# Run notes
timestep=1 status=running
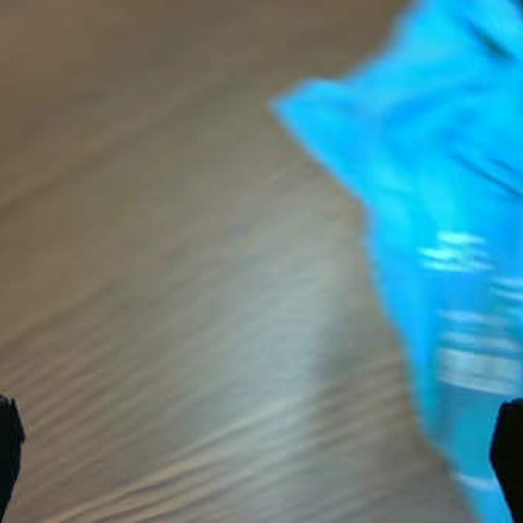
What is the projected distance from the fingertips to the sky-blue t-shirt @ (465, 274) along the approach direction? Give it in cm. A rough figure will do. 19 cm.
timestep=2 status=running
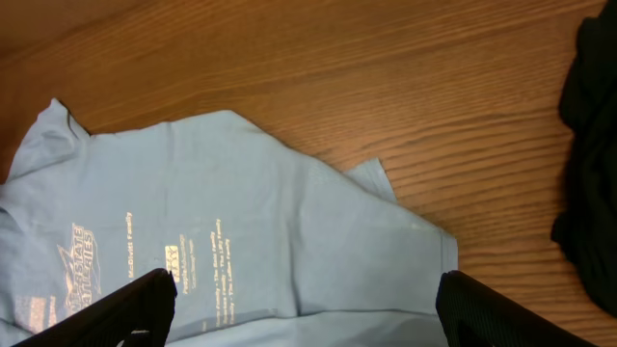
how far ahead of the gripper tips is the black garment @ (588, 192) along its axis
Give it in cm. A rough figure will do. 14 cm.
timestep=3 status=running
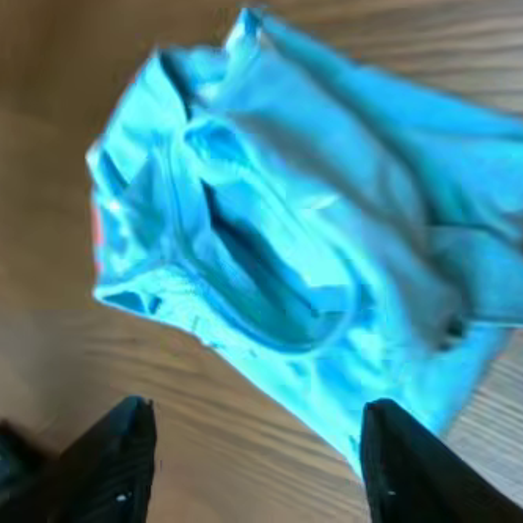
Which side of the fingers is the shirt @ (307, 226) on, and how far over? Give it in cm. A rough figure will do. Right 2 cm.
